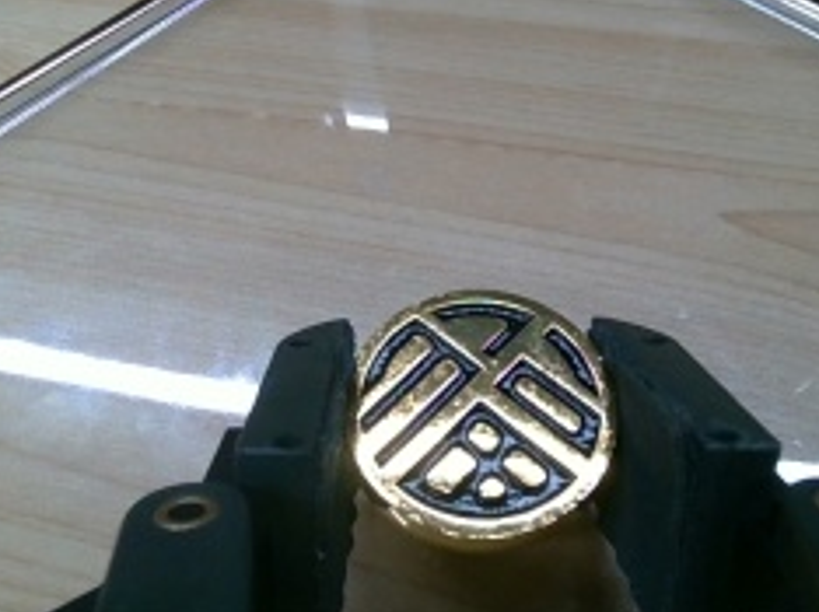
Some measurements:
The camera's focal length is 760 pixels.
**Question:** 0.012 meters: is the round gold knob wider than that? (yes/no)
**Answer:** Yes

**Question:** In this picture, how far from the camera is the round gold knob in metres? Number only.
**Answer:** 0.087

